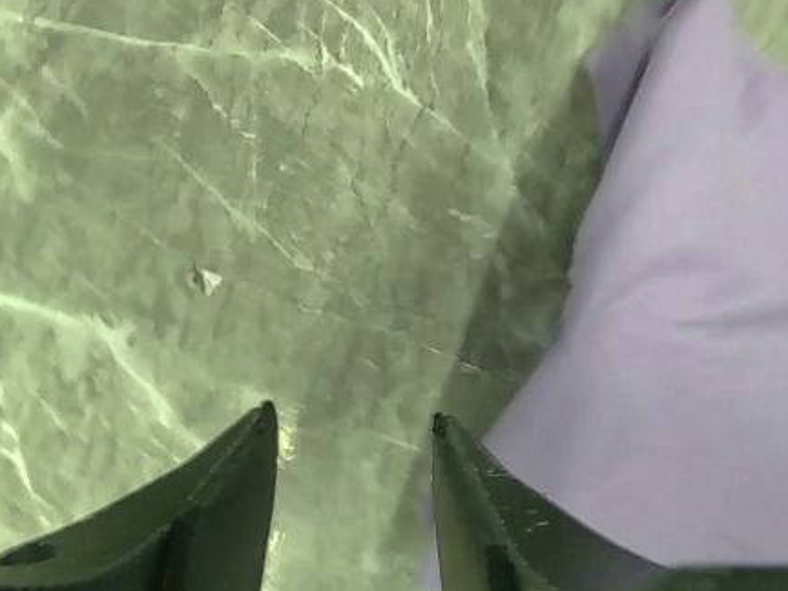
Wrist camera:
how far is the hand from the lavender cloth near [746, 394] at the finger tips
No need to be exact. Approximately 16 cm.
